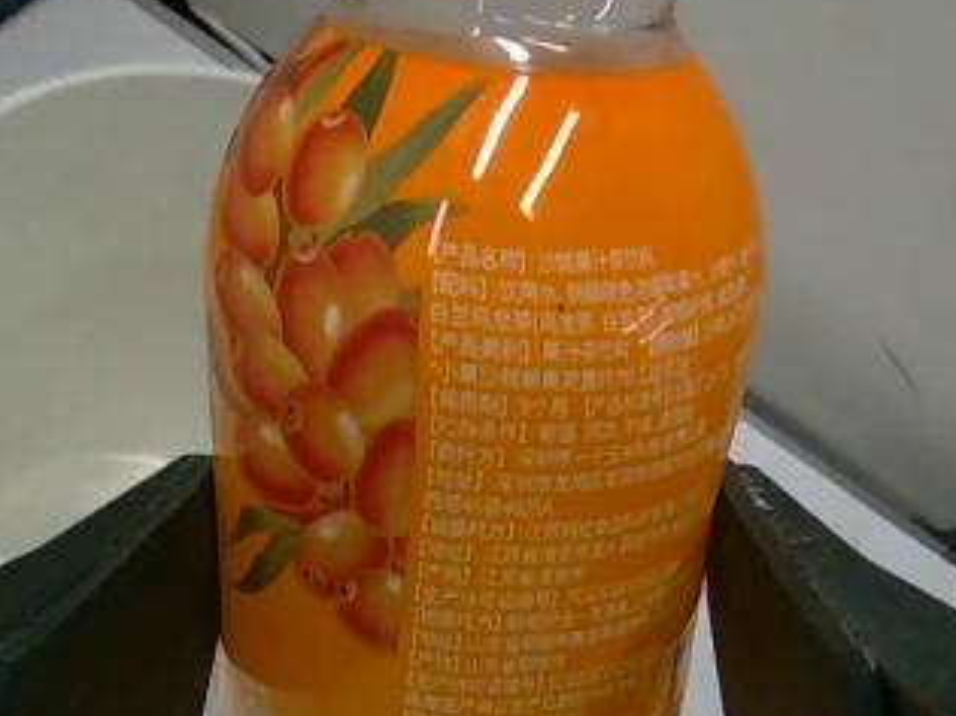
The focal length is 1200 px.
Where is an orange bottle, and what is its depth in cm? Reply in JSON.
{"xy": [487, 222], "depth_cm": 10.6}
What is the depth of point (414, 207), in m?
0.106
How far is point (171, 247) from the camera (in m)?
0.446
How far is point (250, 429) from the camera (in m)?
0.120
